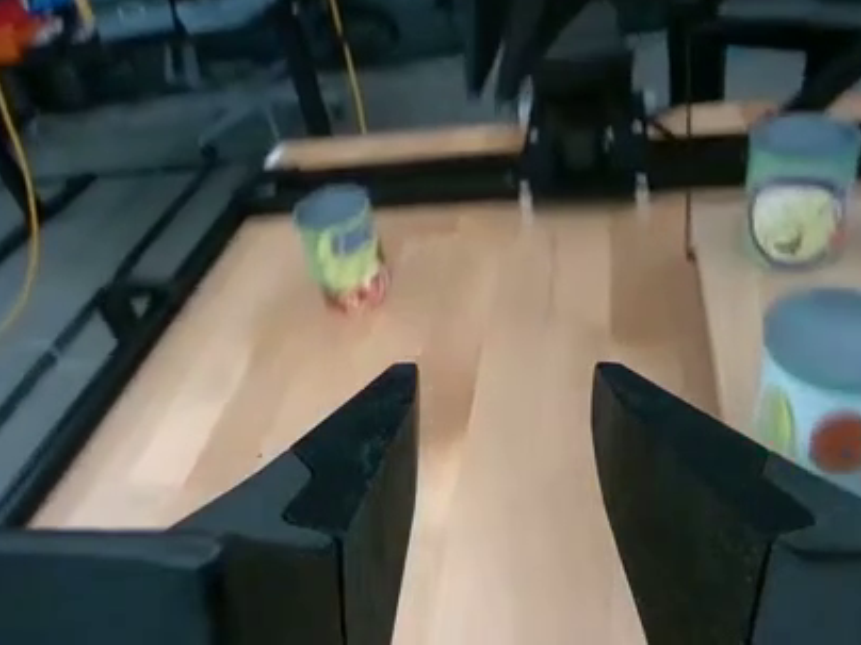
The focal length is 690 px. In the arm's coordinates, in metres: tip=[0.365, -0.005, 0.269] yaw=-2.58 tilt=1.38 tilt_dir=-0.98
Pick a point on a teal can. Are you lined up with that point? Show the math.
Teal can: at (804, 143)
Spot straight below the gripper: below the image
Gap right in the image: about 0.202 m
Gap up in the image: about 0.319 m
Image right, in the arm's axes = (cos(yaw), sin(yaw)) = (cos(-2.58), sin(-2.58)) = (-0.846, -0.533)
Image up, in the arm's axes = (-sin(yaw), cos(yaw)) = (0.533, -0.846)
Move = gap right * image right + gap up * image up = 0.202 * (-0.846, -0.533) + 0.319 * (0.533, -0.846) = (-0.001, -0.378) m
New position = tip + move = (0.365, -0.005) + (-0.001, -0.378) = (0.364, -0.383) m
Length of the move = sqrt((-0.001)^2 + (-0.378)^2) = 0.378 m
Lined up (within 0.02 m)? 0.378 >= 0.02, so no
